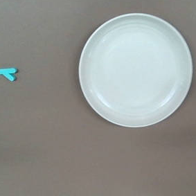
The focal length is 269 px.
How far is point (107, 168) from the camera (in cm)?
56.2
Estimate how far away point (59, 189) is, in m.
0.577
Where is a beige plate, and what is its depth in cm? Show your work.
Pixel: (135, 69)
Endpoints: (78, 70), (192, 70)
Apparent span = 192 - 78 = 114 px
Real span ≈ 20.1 cm
Depth = focal length · real span / apparent span = 269 · 20.1 / 114 = 47.4 cm
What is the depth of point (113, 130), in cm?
53.2
